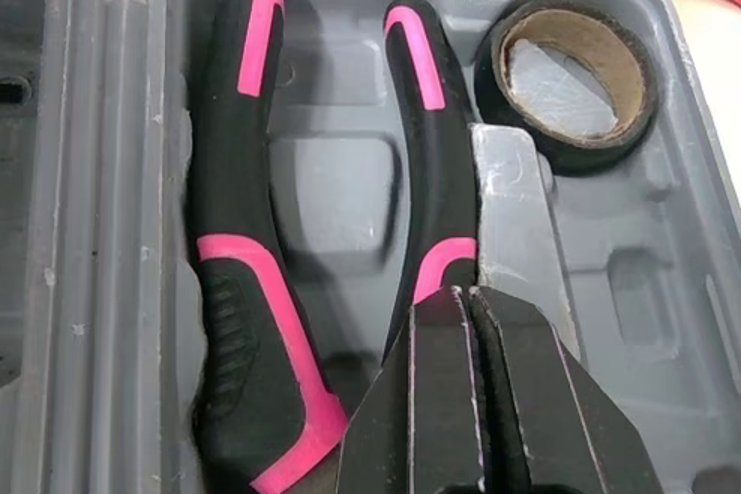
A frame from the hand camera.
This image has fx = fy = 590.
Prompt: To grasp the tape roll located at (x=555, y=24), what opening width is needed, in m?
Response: 0.040

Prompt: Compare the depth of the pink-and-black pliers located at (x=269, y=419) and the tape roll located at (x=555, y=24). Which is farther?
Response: tape roll

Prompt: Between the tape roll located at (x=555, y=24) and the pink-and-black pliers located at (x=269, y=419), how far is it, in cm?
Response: 10.4

